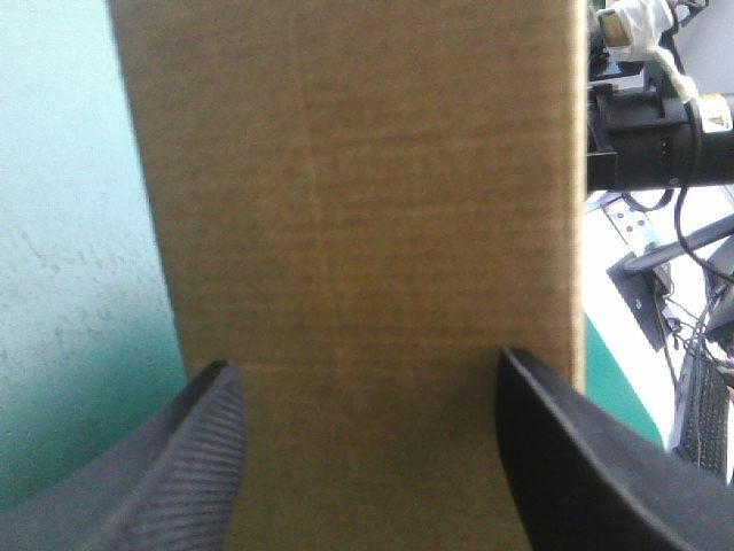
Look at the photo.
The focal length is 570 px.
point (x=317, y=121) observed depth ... 5 in
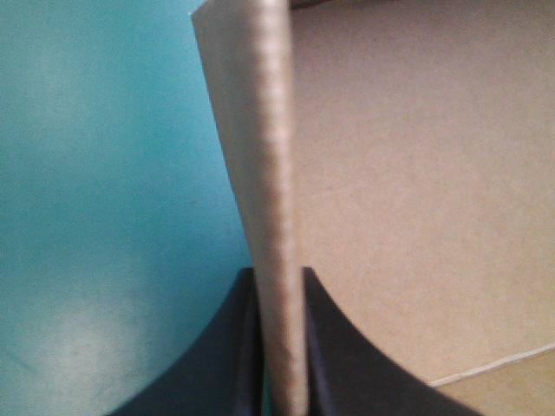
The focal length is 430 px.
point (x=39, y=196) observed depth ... 12 in
